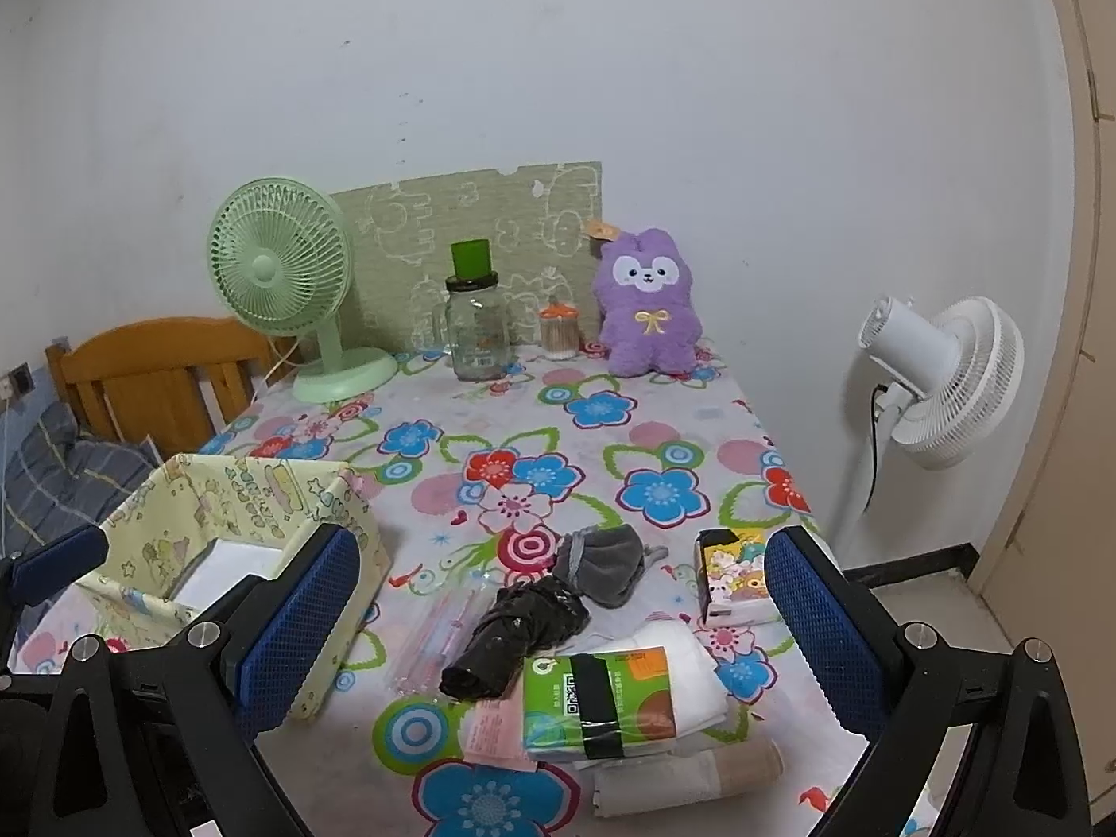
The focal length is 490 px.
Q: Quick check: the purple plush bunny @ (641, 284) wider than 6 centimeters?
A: yep
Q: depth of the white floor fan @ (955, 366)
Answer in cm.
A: 55.0 centimeters
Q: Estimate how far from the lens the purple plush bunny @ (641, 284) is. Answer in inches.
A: 25.1 inches
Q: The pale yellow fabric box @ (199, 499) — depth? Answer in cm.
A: 33.9 centimeters
